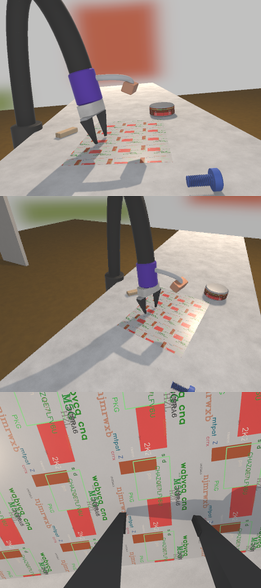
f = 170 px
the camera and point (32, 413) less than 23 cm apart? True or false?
True.
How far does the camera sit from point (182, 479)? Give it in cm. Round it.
12
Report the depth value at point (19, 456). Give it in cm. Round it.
11
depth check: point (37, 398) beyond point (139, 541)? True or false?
False.
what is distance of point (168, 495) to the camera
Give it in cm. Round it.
13
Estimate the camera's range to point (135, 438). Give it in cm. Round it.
11
